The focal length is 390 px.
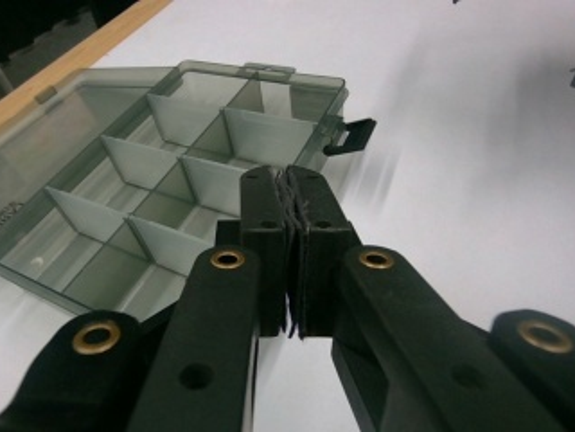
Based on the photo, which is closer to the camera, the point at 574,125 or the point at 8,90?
the point at 574,125

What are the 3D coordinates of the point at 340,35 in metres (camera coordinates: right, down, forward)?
(0.051, -0.179, 0.390)

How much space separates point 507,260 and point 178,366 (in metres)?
0.20

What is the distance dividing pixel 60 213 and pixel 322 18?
0.34m

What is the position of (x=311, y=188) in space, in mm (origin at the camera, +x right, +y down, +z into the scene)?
(6, -7, 102)

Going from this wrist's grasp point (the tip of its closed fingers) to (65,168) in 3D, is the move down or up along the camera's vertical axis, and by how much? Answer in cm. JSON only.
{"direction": "up", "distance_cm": 2.4}

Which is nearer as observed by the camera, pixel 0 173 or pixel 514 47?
pixel 0 173

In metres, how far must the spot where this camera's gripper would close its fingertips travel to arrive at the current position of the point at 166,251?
0.11

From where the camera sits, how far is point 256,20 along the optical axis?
0.43 metres

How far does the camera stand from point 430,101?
0.30 m

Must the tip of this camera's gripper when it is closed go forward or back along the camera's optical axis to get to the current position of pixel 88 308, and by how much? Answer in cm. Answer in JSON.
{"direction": "forward", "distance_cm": 4.8}

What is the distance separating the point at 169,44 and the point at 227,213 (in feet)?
0.88

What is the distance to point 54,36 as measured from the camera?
81.91 inches

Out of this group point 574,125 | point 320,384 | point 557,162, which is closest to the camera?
point 320,384

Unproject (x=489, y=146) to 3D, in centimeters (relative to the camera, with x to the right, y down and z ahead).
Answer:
(13.1, -4.5, 26.6)

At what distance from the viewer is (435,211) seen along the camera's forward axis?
0.762ft

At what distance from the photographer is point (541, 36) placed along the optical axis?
354mm

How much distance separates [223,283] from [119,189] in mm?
223

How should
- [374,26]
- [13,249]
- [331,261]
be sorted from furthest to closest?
1. [374,26]
2. [13,249]
3. [331,261]

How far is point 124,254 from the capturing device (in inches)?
7.65

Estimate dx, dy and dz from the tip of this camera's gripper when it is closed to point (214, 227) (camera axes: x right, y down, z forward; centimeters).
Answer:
(-3.9, 1.2, 12.6)

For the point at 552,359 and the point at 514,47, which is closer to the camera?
the point at 552,359

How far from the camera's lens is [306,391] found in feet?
0.56

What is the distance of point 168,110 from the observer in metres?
0.27

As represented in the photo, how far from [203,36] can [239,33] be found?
0.04m

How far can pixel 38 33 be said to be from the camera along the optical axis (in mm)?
1961

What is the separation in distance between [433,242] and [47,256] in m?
0.23
